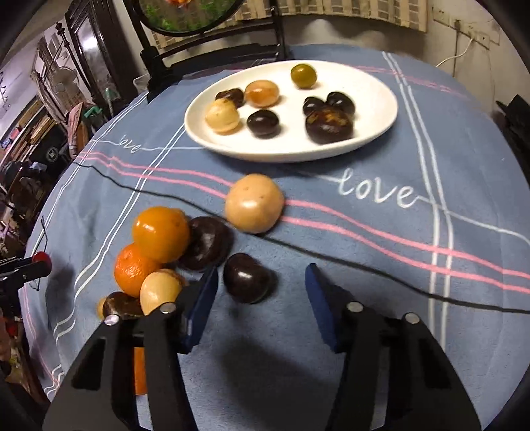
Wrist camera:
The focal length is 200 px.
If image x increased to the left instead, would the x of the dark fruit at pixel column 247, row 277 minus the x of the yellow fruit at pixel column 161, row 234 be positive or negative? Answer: negative
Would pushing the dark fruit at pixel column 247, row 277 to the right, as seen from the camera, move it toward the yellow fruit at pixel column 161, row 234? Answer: no
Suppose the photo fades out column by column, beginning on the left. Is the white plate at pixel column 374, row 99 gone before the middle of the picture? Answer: no
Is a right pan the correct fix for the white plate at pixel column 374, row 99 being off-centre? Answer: yes
